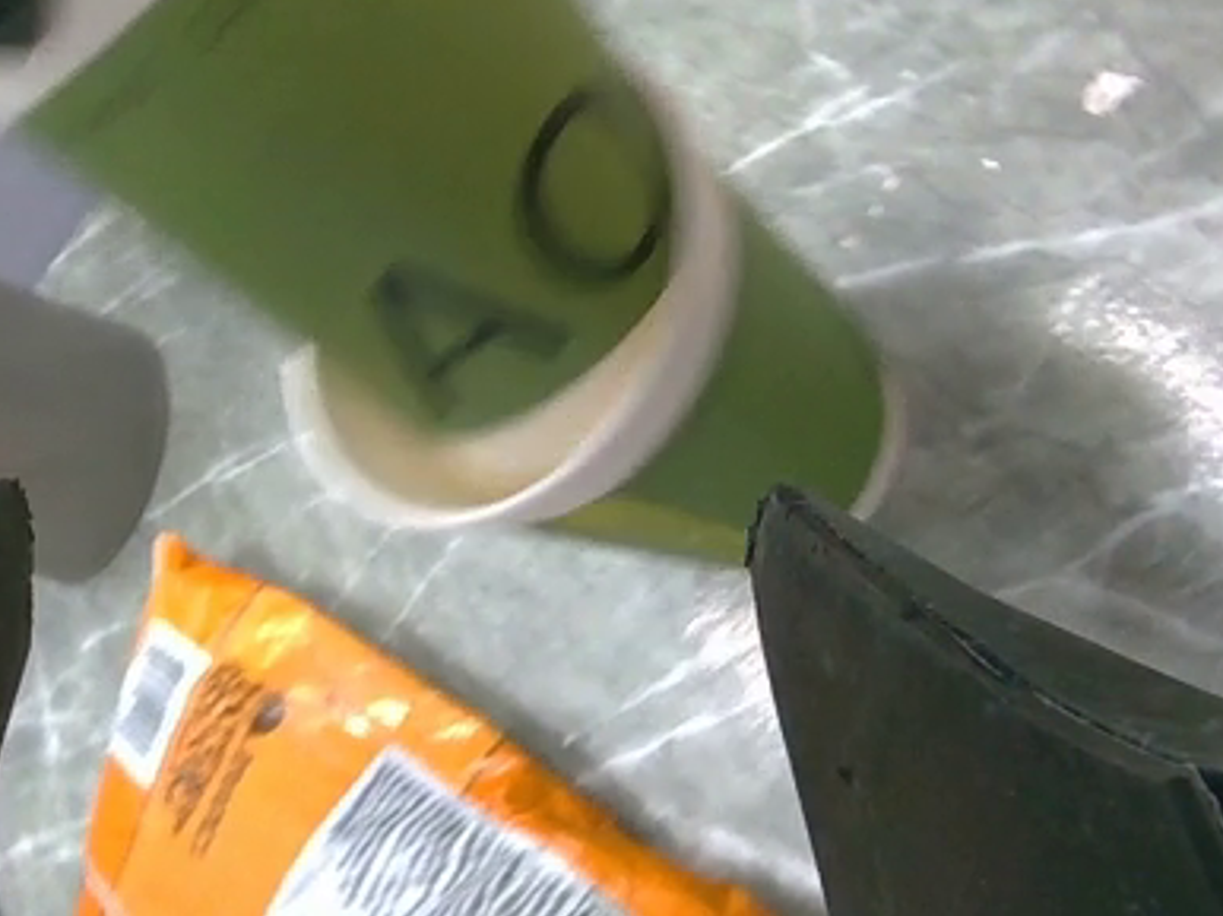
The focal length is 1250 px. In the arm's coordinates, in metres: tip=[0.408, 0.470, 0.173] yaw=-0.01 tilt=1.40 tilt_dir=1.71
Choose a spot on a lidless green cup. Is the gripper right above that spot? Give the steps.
Lidless green cup: pixel (321, 55)
Going straight down, the gripper lands at: (930, 701)
Offset right in the image ≈ 0.011 m (measured parallel to the ground, though from here the point appears left of the landing spot)
Offset up in the image ≈ 0.049 m
Image right, in the arm's axes = (cos(yaw), sin(yaw)) = (cos(-0.01), sin(-0.01)) = (1.000, -0.010)
Image up, in the arm's axes = (-sin(yaw), cos(yaw)) = (0.010, 1.000)
Move = offset right × image right + offset up × image up = 0.011 × (1.000, -0.010) + 0.049 × (0.010, 1.000) = (0.011, 0.049) m
Target = tip + move = (0.408, 0.470) + (0.011, 0.049) = (0.419, 0.519) m
Length of the move = √(0.011² + 0.049²) = 0.050 m
Lined up (within 0.02 m)? 0.050 ≥ 0.02, so no
